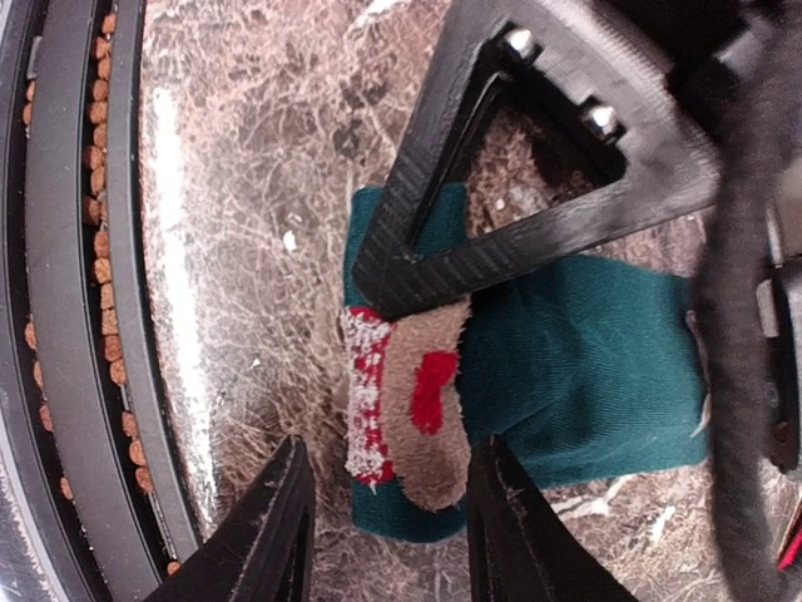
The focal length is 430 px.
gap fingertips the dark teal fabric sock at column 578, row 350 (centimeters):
7.2
